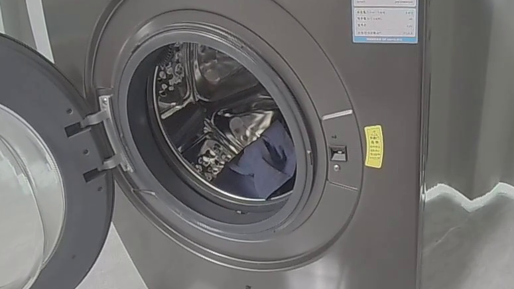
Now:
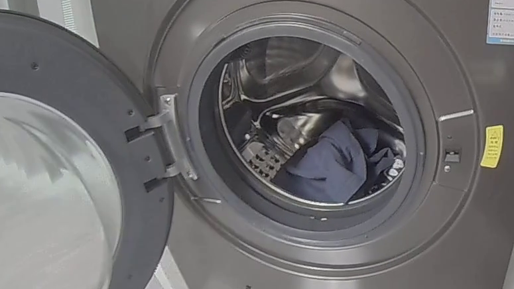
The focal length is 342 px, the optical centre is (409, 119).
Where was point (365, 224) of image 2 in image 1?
[275, 218]
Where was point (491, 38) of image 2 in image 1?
[357, 37]
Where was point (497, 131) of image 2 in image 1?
[375, 131]
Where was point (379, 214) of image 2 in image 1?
[285, 209]
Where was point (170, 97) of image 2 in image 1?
[107, 98]
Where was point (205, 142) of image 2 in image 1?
[137, 138]
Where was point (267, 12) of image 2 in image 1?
[171, 21]
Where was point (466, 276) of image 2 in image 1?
[375, 276]
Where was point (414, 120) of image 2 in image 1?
[297, 119]
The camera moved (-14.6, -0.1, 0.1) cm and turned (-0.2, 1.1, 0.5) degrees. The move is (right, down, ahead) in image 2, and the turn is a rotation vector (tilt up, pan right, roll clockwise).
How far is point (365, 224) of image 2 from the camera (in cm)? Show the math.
Match in image 1: (275, 218)
Lens distortion: too large to triangulate
Depth by eye ≈ 46.7 cm
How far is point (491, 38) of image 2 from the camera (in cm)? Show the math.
Match in image 1: (357, 37)
Lens distortion: small
Without the rotation = (357, 37) rotated by (0.2, -1.1, -0.5) degrees = (349, 36)
Shift in x = 349 − 491 = -142 px
Pixels from centre = 349 − 409 = -60 px
Depth = (focal length × move right − pixels from centre × move ahead) / shift = (342 × (-14.6) − (-60) × 0.1) / (-142) = (-4993.2 − (-6)) / (-142) = -4987.2 / (-142) = 35.1 cm
